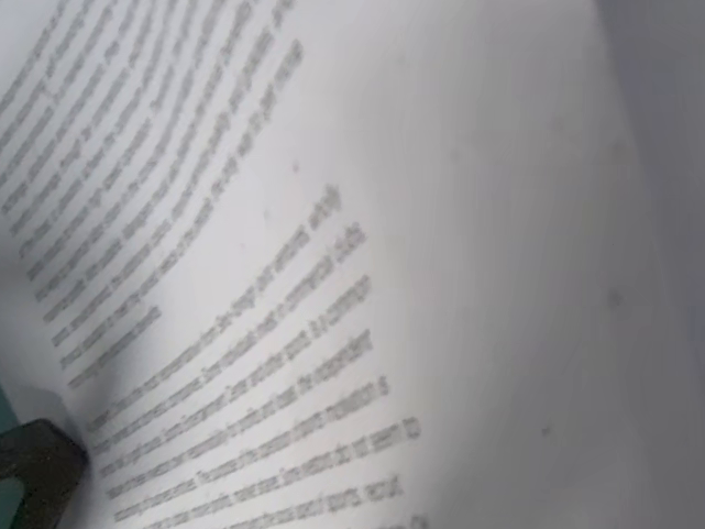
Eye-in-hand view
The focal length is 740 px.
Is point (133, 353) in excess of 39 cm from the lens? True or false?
False
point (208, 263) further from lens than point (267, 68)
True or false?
True
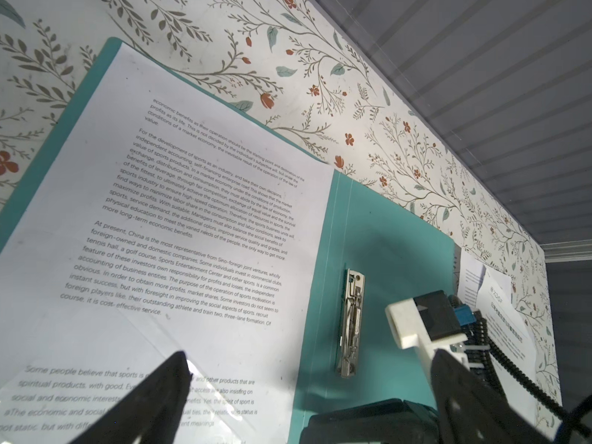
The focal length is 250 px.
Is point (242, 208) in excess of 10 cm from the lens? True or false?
True
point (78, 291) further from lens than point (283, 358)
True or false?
False
